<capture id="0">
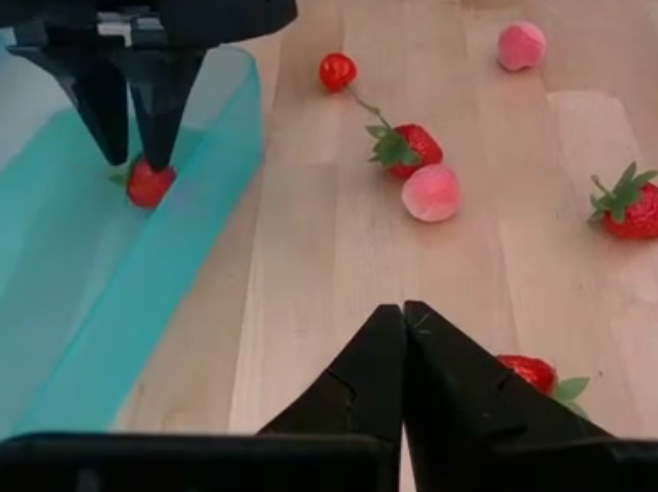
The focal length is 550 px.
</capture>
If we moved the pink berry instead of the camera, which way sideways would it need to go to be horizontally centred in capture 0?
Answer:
Left
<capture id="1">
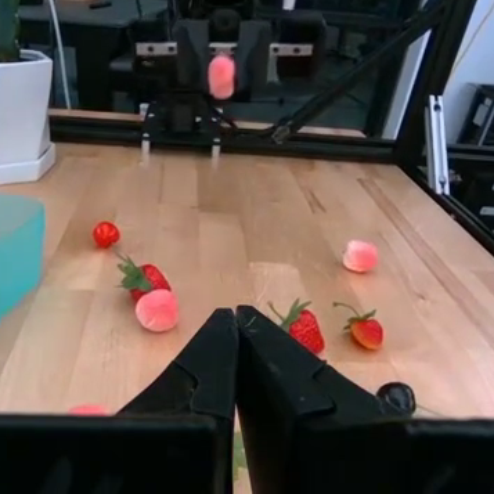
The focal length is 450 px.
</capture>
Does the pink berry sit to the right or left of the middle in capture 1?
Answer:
Left
